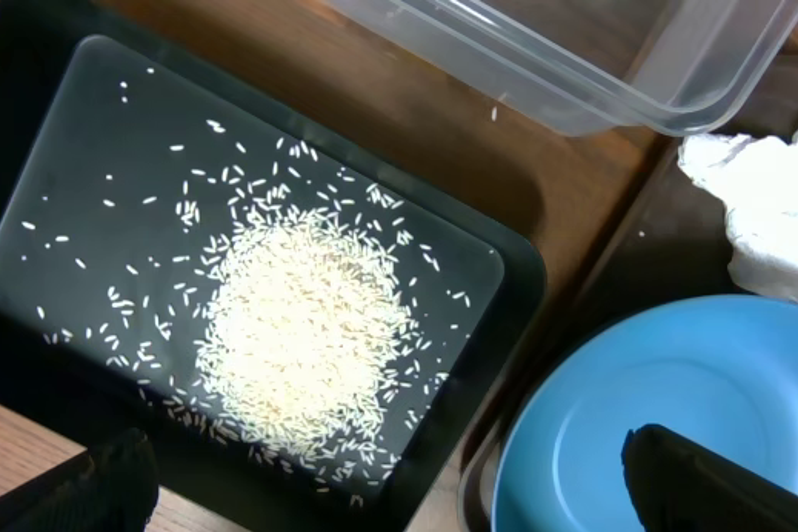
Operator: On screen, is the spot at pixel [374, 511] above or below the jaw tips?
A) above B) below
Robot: B
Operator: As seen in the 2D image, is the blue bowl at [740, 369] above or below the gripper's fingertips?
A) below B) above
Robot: B
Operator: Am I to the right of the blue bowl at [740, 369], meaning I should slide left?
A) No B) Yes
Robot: A
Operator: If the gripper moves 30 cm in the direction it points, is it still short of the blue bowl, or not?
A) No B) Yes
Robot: A
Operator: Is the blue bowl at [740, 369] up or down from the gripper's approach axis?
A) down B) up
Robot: A
